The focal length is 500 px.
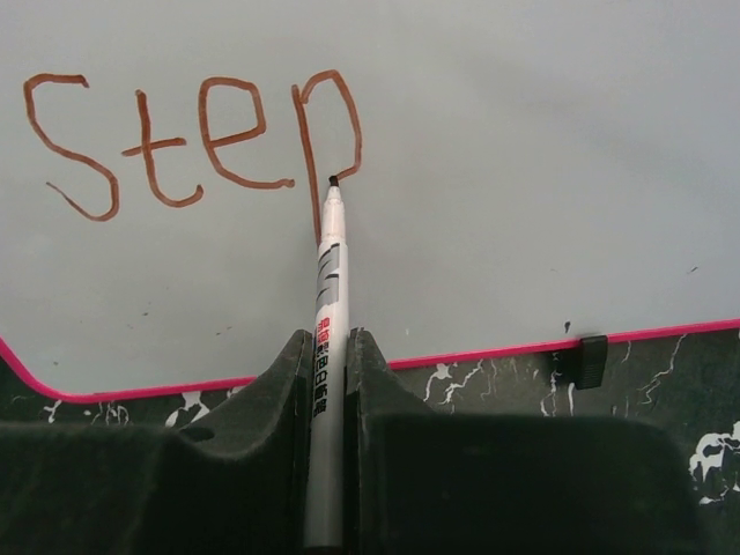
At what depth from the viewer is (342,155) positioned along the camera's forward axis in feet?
0.602

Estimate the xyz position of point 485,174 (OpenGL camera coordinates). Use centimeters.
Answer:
(4.4, 3.9, -19.3)

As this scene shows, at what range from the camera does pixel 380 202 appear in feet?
0.648

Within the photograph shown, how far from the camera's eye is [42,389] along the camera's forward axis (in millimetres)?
251

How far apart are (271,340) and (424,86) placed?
5.34 inches

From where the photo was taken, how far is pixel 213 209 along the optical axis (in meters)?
0.193

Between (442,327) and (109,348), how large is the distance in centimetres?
16.1

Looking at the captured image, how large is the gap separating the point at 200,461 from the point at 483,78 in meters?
0.161

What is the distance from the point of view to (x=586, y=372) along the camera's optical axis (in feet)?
0.846

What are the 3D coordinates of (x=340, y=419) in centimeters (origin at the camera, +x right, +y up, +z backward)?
(-0.7, -3.2, -11.1)

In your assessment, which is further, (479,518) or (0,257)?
(0,257)

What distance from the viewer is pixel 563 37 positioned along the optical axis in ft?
0.536

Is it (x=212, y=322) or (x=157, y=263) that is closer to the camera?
(x=157, y=263)

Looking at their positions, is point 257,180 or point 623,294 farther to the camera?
point 623,294

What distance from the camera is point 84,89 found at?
162 millimetres

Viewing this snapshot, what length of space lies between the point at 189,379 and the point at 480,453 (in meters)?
0.246

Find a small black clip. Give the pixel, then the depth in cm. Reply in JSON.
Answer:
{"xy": [591, 361], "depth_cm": 25.5}

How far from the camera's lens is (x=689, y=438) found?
0.918 ft
